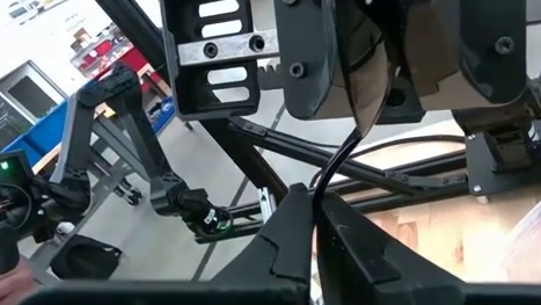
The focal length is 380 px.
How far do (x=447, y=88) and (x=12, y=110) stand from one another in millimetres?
3834

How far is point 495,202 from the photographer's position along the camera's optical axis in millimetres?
483

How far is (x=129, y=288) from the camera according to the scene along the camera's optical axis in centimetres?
3.5

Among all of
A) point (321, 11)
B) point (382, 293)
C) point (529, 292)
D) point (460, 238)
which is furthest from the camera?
point (460, 238)

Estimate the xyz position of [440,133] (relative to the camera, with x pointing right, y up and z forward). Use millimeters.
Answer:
(294, 32, 639)

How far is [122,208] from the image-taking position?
389.9 centimetres

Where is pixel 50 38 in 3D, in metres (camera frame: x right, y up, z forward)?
(-2.001, 1.034, 3.412)

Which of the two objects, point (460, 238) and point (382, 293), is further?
point (460, 238)

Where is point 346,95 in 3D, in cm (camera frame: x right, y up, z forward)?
(2.5, 1.8, 12.1)

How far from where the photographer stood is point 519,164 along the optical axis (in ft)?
1.523

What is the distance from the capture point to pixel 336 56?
120 millimetres

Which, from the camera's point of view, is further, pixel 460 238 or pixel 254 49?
pixel 460 238

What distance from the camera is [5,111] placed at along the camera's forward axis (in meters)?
3.179

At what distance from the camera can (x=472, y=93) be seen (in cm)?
11.5

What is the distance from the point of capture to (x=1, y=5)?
10.509ft

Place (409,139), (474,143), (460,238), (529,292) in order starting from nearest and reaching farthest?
1. (529,292)
2. (460,238)
3. (474,143)
4. (409,139)

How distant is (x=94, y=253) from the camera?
8.900 feet

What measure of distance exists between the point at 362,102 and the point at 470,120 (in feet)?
1.209

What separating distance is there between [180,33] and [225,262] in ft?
7.114

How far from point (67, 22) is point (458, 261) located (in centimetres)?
393.9

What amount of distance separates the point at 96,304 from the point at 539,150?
0.536 meters

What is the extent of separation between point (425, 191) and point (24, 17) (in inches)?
151.63

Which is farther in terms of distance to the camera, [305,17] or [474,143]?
[474,143]
